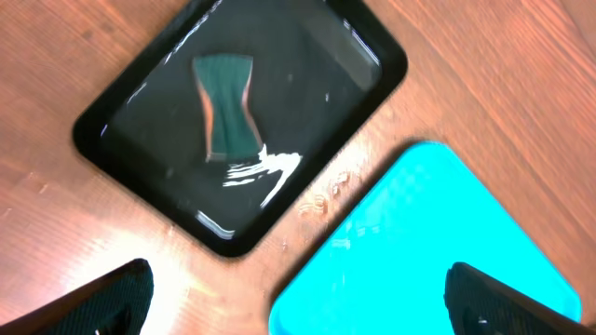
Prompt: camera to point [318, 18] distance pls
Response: 31 cm

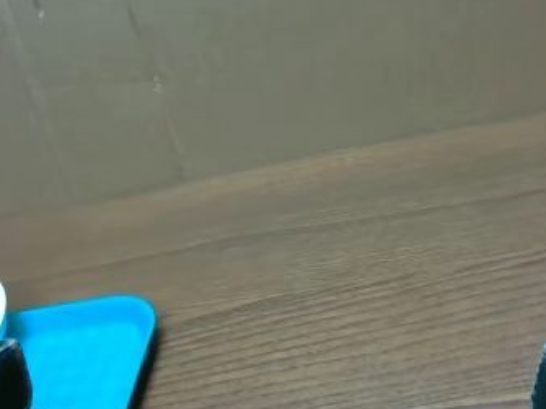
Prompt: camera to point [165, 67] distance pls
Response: 60 cm

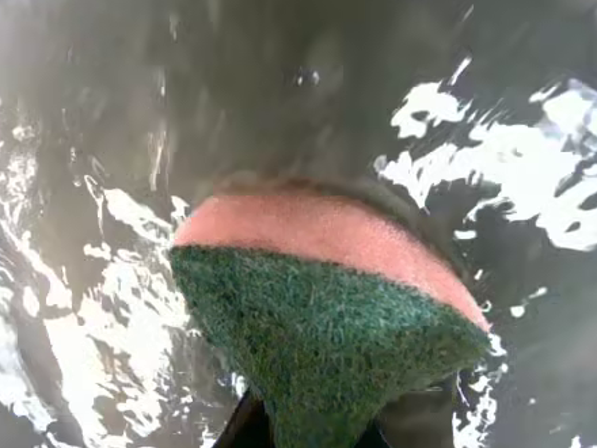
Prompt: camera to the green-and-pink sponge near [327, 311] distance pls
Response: 7 cm

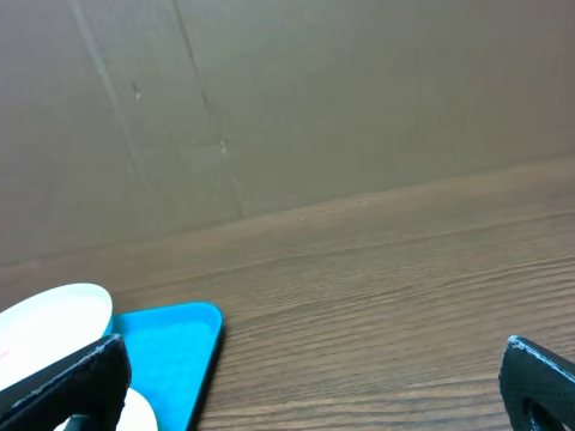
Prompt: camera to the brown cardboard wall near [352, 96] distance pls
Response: 57 cm

